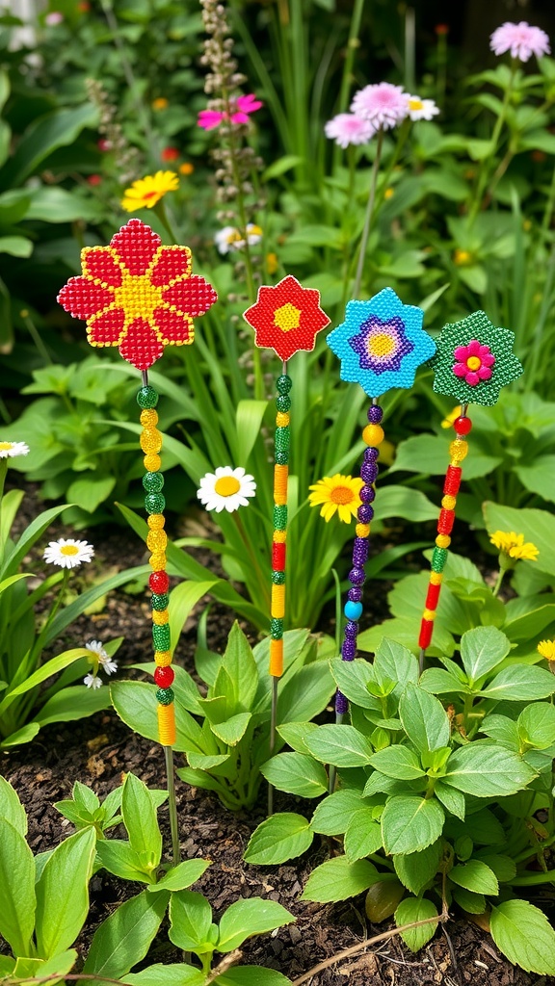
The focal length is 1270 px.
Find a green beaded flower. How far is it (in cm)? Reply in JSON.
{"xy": [474, 360], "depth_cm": 74.5}
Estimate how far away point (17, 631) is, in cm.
89.2
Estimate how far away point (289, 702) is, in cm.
84.8
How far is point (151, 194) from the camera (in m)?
0.908
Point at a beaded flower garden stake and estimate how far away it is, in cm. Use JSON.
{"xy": [143, 327], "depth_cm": 69.2}
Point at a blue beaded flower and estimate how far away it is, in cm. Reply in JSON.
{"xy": [382, 343], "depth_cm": 74.2}
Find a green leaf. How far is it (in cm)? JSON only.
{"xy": [65, 894], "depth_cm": 70.6}
